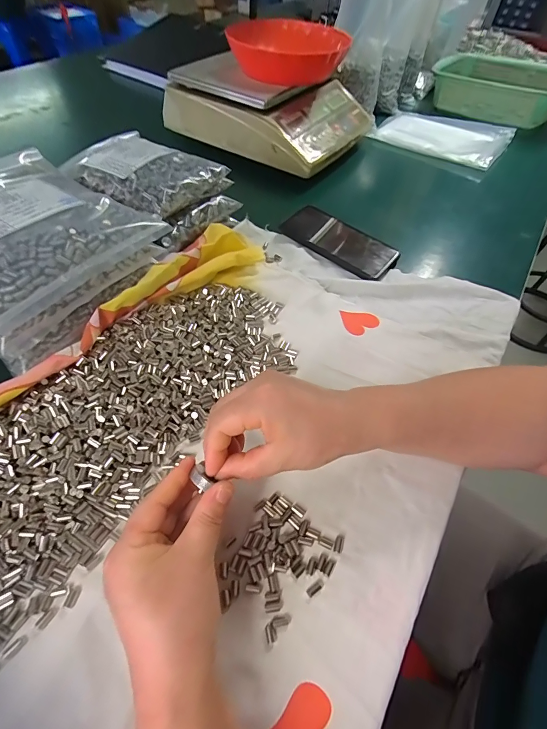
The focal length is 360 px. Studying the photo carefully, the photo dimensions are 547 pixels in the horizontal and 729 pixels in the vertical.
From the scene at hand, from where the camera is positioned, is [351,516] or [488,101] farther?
[488,101]

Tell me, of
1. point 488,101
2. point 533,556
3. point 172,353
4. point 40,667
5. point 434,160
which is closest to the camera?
point 40,667

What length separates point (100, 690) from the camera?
0.222 m

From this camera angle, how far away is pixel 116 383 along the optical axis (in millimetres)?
331

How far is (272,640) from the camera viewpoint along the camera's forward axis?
0.240m

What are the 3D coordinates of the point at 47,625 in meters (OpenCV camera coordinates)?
(-0.153, 0.176, 0.240)

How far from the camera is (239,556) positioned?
268 mm

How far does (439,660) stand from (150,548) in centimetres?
40.6

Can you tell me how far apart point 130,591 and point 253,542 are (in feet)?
0.332

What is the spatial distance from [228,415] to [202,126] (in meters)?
0.620

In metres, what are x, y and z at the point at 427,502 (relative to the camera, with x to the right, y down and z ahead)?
(0.130, 0.116, 0.300)

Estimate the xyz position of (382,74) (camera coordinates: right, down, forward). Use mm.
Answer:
(240, -635, 781)

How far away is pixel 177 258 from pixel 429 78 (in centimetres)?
90.4

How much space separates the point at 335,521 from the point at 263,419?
0.408 feet

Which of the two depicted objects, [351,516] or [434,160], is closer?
[351,516]

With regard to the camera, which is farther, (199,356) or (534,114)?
(534,114)

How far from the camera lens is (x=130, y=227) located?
0.362 meters

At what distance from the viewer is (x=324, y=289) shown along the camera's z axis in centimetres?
44.5

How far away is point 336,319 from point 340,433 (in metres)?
0.211

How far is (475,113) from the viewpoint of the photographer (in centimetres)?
79.5

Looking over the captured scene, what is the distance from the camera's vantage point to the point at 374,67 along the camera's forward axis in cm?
72.8

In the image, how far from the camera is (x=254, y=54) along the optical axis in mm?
578

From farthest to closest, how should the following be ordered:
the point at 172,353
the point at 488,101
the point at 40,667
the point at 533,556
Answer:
the point at 488,101 → the point at 533,556 → the point at 172,353 → the point at 40,667
